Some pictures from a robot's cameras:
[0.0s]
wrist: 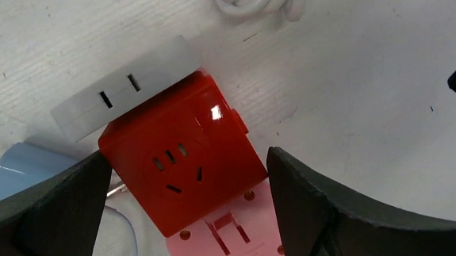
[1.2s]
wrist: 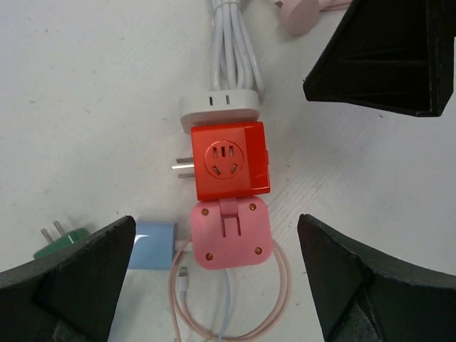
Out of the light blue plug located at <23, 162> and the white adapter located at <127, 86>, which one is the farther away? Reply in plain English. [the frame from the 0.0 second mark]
I think the light blue plug.
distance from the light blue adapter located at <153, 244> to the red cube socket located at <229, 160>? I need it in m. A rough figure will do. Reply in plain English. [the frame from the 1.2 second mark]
About 0.10 meters, straight-line.
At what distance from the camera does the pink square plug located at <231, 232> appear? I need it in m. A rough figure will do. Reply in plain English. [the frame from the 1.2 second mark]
Its depth is about 0.23 meters.
